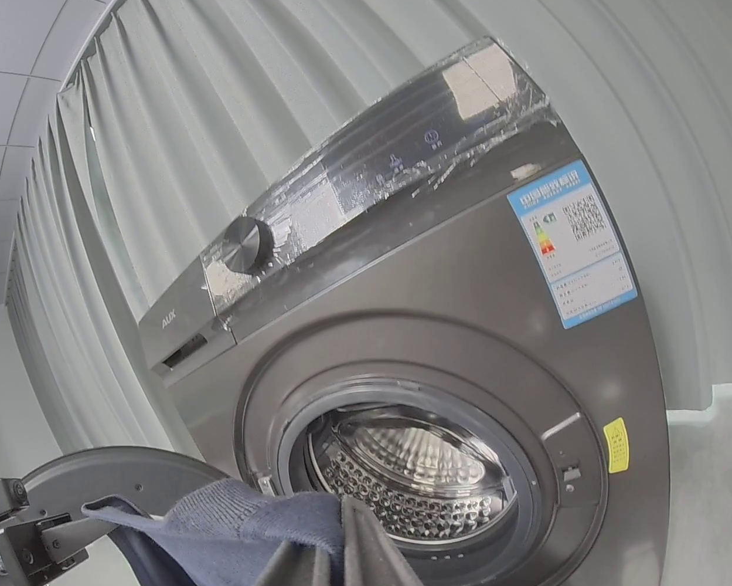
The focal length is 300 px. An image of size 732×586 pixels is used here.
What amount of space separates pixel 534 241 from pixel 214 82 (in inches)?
49.13

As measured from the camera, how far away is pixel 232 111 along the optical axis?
3.090 feet

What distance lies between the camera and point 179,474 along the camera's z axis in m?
0.29

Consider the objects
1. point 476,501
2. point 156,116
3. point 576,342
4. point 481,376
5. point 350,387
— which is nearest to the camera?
point 576,342

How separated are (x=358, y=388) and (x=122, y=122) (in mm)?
1648

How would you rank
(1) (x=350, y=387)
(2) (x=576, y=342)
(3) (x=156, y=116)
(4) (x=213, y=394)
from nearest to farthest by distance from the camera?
(2) (x=576, y=342) → (1) (x=350, y=387) → (4) (x=213, y=394) → (3) (x=156, y=116)

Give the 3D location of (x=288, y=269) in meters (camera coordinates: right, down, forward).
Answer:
(-0.074, -0.024, 0.286)

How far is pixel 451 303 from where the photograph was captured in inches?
9.78

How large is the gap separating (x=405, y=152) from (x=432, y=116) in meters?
0.04

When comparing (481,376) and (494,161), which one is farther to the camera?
(481,376)

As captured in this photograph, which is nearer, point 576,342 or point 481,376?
point 576,342

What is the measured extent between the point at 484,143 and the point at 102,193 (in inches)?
65.85

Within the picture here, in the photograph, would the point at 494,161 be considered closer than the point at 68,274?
Yes

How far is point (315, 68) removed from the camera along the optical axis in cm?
84.4

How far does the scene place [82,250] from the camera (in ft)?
3.78

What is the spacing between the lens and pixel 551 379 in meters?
0.23

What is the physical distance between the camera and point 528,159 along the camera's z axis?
213 mm

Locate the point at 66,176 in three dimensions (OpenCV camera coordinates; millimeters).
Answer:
(-1586, -712, 1156)

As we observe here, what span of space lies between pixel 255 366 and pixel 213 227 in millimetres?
853

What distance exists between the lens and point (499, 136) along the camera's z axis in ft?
0.69

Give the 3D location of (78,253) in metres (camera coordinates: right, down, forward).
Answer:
(-1.458, -0.262, 1.170)

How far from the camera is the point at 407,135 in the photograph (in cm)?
23.8

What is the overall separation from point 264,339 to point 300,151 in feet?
2.50
